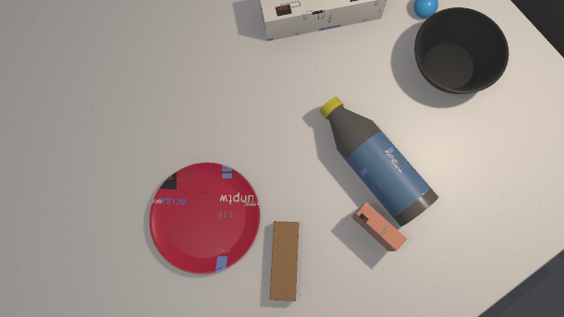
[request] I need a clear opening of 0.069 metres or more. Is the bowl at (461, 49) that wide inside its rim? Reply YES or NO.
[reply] YES.
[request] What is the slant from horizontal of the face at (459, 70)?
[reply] 0 degrees.
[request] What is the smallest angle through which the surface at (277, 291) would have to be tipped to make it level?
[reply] 0 degrees.
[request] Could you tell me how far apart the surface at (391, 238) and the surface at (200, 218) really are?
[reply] 0.243 metres.
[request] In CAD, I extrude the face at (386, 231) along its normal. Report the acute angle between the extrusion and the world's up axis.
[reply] 0 degrees.
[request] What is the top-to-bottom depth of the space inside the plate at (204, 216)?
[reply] 0.008 metres.
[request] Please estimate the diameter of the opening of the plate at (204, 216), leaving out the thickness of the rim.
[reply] 0.138 metres.
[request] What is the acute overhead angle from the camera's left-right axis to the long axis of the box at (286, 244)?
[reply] 87 degrees.
